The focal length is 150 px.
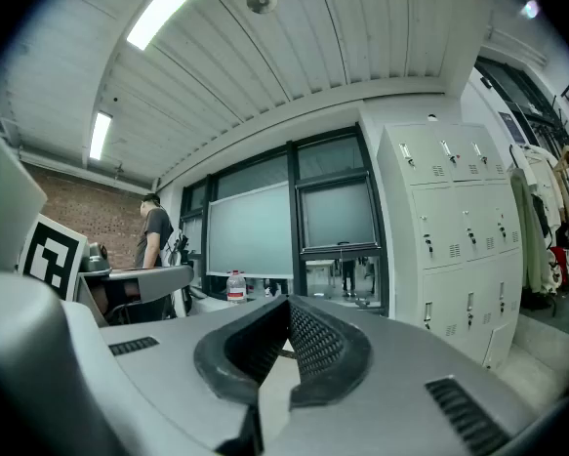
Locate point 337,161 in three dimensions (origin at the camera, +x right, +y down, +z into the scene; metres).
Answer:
(0.640, -0.807, 1.637)

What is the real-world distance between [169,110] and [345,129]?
219.1 cm

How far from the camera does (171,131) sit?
1.526 meters

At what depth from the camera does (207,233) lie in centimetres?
226.5

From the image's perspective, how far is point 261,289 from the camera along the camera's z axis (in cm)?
184.5

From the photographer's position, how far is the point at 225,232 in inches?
84.17

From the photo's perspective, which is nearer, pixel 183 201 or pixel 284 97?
pixel 284 97

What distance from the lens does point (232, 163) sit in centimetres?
214.6

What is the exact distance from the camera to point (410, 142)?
0.622 meters

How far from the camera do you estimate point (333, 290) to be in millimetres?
1559

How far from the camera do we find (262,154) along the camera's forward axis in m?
1.977

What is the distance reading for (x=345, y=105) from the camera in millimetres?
1253

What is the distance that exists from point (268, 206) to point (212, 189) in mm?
1224

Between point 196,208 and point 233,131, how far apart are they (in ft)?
4.753

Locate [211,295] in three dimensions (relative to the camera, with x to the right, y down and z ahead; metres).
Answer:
(-1.128, 1.043, 2.054)

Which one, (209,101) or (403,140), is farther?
(209,101)

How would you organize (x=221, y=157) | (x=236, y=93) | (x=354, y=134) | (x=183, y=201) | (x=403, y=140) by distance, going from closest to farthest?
(x=403, y=140) < (x=236, y=93) < (x=354, y=134) < (x=221, y=157) < (x=183, y=201)

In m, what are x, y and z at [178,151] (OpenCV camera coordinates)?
(-1.755, -1.230, 1.957)

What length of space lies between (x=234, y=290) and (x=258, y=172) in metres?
1.620

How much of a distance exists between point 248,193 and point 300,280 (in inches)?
52.83

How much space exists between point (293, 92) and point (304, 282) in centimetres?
218.6

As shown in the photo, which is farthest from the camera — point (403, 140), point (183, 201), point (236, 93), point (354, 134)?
point (183, 201)

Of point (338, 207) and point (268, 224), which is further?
point (268, 224)
